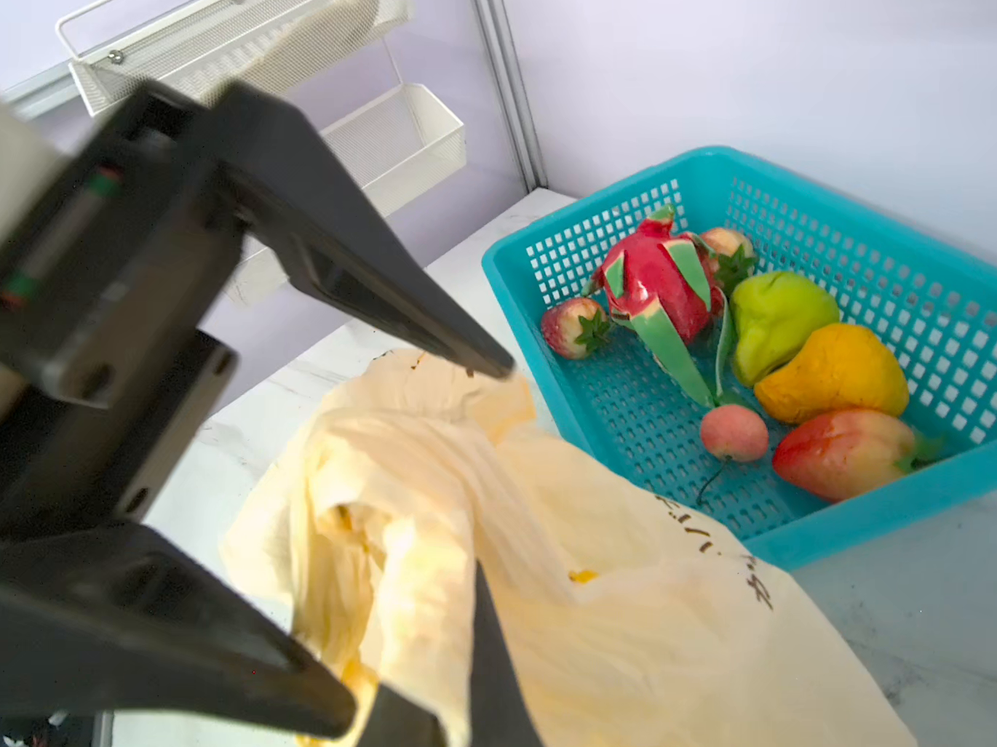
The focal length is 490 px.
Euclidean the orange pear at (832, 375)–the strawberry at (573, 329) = 19.4 cm
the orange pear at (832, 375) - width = 5.4 cm
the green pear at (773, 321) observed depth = 37.3 cm
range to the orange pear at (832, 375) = 32.4 cm
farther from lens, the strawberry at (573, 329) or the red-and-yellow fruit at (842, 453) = the strawberry
